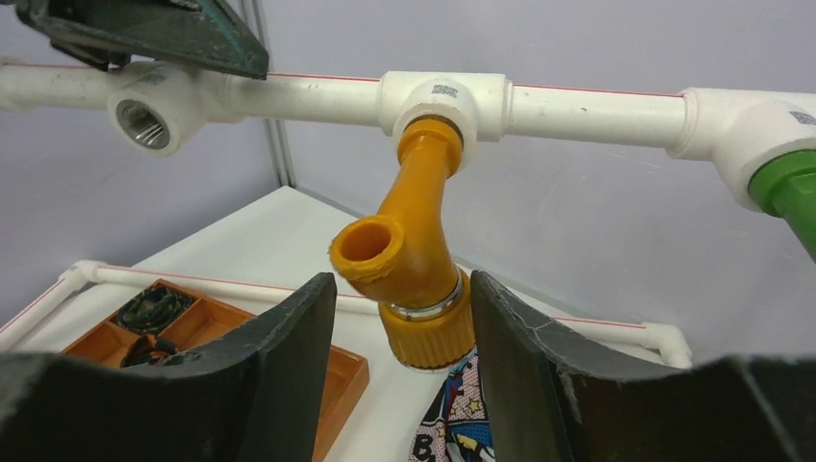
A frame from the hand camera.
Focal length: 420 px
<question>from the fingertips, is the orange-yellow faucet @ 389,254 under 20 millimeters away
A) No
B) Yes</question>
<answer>A</answer>
